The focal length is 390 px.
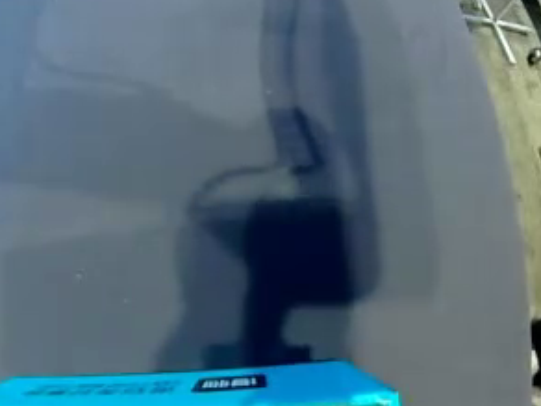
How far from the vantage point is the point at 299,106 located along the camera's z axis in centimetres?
42.0

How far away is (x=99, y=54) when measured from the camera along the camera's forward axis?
17.02 inches

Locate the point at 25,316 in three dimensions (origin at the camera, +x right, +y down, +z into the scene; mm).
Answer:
(-266, 106, 349)

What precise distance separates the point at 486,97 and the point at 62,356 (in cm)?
58.6

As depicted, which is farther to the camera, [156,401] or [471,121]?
[471,121]

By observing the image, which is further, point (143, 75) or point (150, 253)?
point (143, 75)

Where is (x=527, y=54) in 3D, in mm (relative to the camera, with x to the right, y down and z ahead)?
(1154, -766, 1451)

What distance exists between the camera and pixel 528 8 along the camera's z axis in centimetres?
152.1

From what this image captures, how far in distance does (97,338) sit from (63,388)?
0.072 metres

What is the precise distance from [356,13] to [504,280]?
374 mm

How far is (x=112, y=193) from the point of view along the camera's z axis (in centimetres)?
38.7

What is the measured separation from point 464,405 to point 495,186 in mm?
255

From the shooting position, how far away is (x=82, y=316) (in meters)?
0.353

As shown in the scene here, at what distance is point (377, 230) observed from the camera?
0.389 metres

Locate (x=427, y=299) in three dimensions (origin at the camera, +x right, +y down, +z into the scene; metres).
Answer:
(0.162, 0.094, 0.373)

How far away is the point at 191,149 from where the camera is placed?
0.402 m

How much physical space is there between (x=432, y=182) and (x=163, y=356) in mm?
335

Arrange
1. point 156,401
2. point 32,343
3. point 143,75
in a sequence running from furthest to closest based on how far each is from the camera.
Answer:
point 143,75, point 32,343, point 156,401

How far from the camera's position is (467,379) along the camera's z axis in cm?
35.3

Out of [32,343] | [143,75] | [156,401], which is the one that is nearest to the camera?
[156,401]

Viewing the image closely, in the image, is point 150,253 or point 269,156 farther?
point 269,156

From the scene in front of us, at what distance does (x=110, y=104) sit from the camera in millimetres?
414

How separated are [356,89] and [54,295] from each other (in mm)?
396
